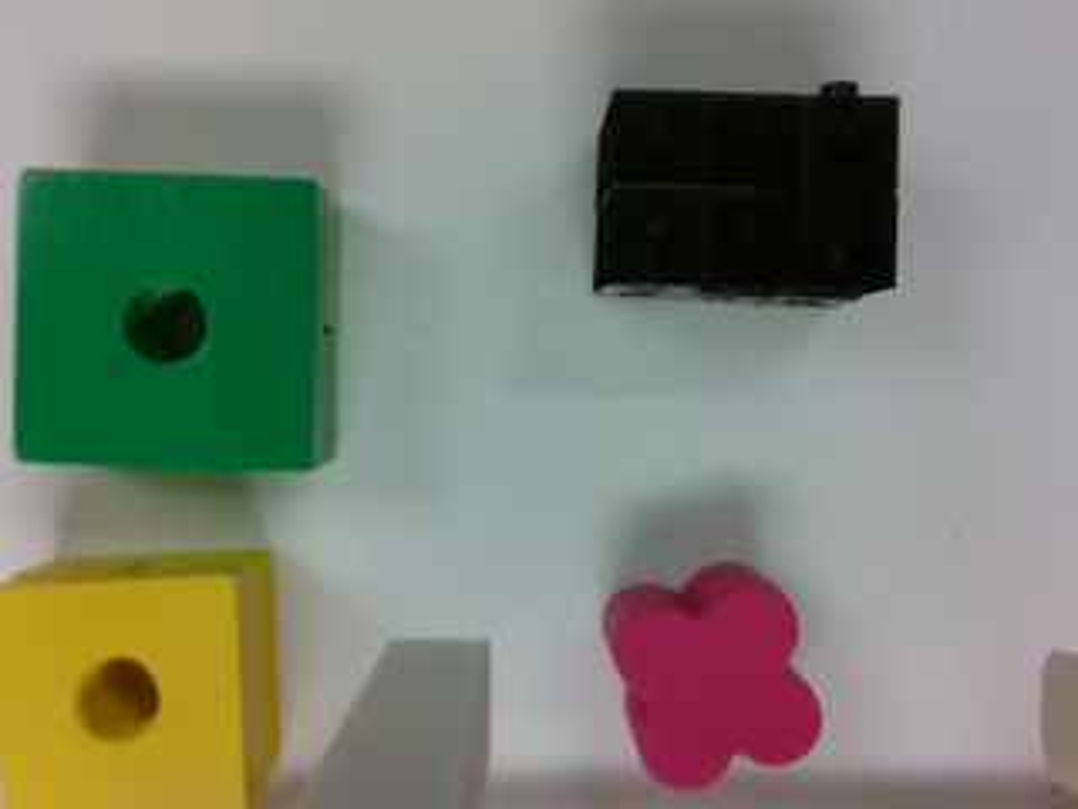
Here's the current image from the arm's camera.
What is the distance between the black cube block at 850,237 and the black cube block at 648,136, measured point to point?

45 millimetres

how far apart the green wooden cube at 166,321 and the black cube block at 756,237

129 millimetres

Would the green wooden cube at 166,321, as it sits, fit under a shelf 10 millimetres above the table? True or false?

False

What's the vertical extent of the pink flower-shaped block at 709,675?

26 millimetres

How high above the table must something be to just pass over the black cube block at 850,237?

36 millimetres

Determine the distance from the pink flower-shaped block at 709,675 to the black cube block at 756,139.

112 millimetres

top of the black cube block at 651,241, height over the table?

35 millimetres

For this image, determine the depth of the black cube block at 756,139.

206 millimetres

